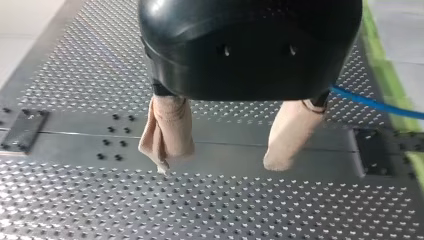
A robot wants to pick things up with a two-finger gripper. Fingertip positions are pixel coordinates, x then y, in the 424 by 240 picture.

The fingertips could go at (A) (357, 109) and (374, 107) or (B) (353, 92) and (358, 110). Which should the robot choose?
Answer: A

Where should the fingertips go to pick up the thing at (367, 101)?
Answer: [[364, 92], [364, 122]]

